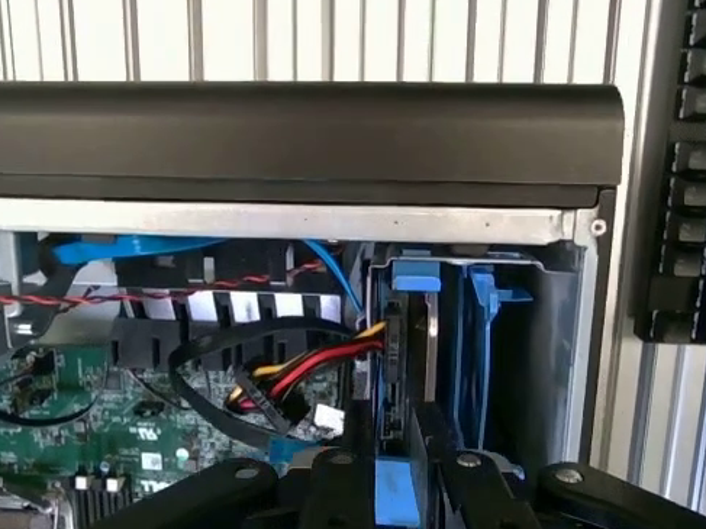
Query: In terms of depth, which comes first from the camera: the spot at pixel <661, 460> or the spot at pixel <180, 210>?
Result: the spot at pixel <180, 210>
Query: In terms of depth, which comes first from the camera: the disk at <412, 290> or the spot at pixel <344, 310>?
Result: the disk at <412, 290>
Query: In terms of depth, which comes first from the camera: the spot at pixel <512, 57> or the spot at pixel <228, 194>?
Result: the spot at pixel <228, 194>
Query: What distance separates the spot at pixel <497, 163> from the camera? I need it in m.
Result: about 0.172 m
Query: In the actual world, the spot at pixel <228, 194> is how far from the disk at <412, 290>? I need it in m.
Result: about 0.071 m
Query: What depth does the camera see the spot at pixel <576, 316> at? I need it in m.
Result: about 0.185 m
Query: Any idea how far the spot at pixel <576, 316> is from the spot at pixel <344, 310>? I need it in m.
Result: about 0.106 m
